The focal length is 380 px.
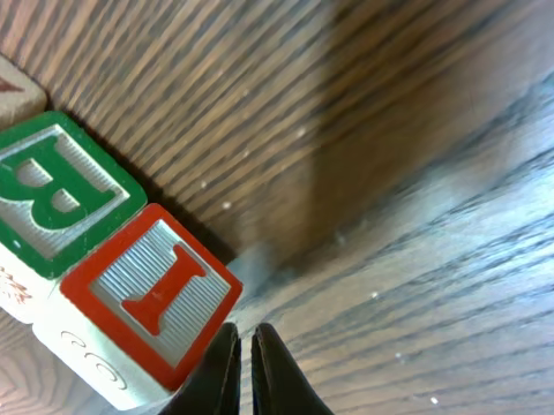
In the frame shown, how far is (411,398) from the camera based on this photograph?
0.368ft

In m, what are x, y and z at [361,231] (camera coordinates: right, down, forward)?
(0.018, 0.005, 0.083)

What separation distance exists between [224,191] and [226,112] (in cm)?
2.0

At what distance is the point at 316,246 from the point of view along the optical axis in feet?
0.291

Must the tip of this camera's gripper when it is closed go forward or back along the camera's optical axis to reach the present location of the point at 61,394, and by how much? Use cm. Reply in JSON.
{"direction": "forward", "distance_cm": 11.1}

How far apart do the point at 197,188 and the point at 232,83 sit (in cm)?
2.8

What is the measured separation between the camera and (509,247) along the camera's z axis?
0.076m

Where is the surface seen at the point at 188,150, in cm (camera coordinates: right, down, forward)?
(-2.0, -1.3, 8.3)

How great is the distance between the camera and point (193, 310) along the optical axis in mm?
82

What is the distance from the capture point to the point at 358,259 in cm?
8.8

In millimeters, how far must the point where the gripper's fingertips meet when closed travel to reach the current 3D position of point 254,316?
16

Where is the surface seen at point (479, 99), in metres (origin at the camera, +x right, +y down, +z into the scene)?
(0.032, -0.017, 0.062)

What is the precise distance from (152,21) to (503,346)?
10.4 centimetres

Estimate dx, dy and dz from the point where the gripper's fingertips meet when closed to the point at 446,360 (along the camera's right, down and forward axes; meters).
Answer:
(0.052, 0.005, 0.005)

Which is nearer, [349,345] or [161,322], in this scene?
[161,322]

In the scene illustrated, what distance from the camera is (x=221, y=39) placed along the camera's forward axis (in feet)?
0.219

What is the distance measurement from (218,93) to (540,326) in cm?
8.4

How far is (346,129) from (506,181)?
1.14 inches

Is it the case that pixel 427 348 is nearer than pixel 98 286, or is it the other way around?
pixel 98 286

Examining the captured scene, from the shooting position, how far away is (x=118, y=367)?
7.3cm

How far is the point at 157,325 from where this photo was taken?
0.076 metres

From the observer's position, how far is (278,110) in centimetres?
7.2

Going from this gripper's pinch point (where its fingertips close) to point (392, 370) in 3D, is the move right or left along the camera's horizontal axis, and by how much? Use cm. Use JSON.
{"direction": "right", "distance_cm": 4.1}

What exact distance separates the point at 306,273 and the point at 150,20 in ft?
0.216

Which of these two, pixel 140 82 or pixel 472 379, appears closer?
pixel 140 82
